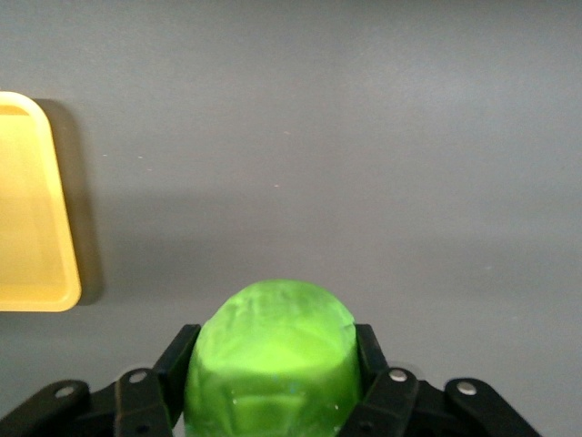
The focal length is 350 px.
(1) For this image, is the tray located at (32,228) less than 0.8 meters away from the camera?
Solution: yes
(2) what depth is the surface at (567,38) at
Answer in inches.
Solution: 14.9 inches
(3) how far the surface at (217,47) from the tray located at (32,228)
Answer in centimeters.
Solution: 32.3 centimeters
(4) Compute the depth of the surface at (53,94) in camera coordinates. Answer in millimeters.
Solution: 399 millimeters
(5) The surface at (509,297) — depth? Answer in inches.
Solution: 18.3 inches
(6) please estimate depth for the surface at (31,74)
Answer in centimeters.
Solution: 39.4 centimeters
